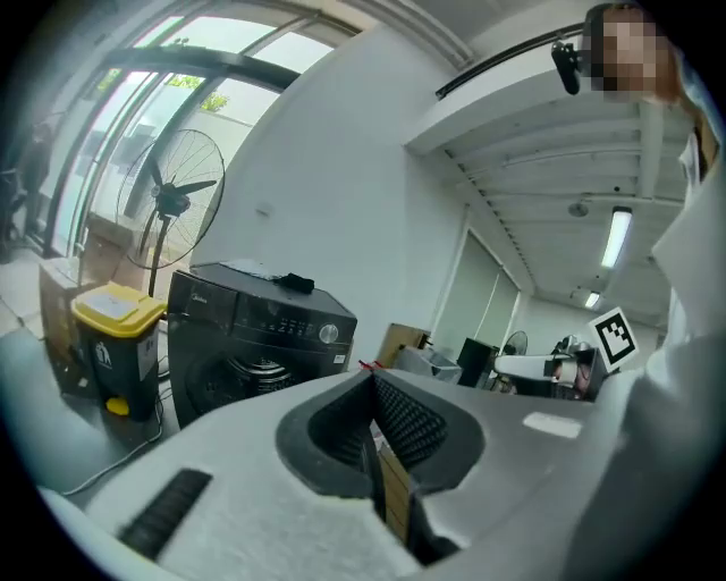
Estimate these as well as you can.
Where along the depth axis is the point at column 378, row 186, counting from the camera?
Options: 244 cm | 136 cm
136 cm

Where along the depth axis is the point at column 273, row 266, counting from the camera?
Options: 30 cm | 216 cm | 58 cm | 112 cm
112 cm

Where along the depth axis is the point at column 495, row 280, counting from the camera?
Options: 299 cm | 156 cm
299 cm

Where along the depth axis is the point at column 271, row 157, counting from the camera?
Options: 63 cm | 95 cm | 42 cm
95 cm

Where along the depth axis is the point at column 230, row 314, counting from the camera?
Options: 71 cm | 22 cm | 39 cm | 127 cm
39 cm

